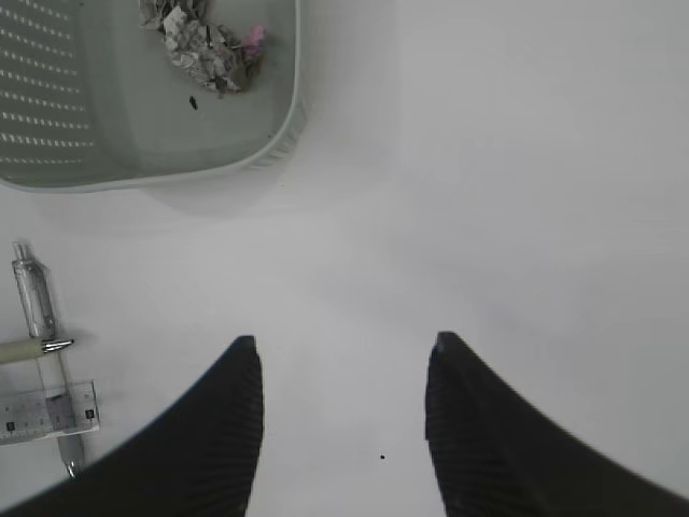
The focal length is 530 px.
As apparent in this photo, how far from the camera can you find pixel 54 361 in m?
0.317

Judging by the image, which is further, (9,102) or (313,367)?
(313,367)

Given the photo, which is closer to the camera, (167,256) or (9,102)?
(9,102)

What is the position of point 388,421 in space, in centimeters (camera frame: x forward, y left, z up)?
(30.9, -2.4, -10.7)

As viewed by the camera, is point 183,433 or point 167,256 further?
point 167,256

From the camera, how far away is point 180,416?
0.084 meters

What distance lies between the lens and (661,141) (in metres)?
0.294

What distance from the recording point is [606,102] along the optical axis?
0.296 metres

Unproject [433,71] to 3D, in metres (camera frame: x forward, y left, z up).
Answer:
(0.303, -0.050, 0.095)

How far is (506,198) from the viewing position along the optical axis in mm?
301

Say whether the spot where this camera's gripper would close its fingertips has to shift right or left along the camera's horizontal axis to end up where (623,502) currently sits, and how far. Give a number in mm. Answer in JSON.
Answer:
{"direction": "right", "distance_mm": 33}

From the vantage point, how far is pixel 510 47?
11.78 inches

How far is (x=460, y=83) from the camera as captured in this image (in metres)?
0.302

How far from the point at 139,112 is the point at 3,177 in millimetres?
103

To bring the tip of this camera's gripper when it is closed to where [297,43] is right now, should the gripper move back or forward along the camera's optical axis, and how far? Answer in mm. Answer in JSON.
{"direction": "forward", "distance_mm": 94}

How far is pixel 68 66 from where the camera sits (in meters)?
0.304

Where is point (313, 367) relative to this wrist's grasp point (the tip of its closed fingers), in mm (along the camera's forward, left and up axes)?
(191, 18, -51)

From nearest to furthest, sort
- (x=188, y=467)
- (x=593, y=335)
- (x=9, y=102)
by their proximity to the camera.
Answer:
(x=188, y=467), (x=9, y=102), (x=593, y=335)

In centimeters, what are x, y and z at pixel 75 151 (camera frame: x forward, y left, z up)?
(29.4, 15.0, 4.8)

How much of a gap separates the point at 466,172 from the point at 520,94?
0.173 ft

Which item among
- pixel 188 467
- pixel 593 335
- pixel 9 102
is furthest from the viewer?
pixel 593 335

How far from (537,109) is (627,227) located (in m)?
0.083

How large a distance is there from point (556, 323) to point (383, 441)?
0.120 meters

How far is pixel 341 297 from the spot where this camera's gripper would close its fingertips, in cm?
18.9

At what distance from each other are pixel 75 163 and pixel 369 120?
0.163 meters

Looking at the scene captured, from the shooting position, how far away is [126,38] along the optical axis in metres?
0.315

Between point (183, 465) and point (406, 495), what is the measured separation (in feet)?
0.898
